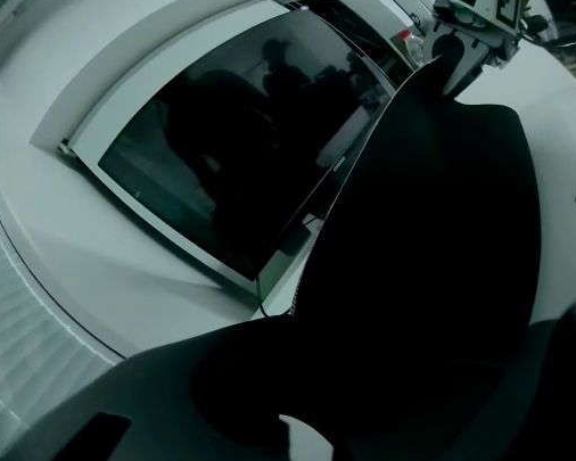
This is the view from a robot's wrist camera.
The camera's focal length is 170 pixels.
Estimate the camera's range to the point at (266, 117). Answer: 11.6 inches
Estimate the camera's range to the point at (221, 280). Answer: 28.5 inches
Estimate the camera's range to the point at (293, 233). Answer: 18.4 inches
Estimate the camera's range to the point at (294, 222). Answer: 13.9 inches
